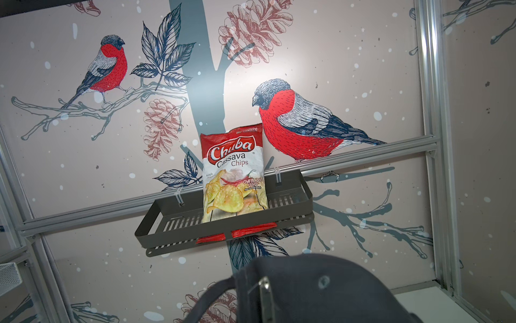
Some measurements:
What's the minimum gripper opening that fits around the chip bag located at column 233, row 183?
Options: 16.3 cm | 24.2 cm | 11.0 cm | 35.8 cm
16.3 cm
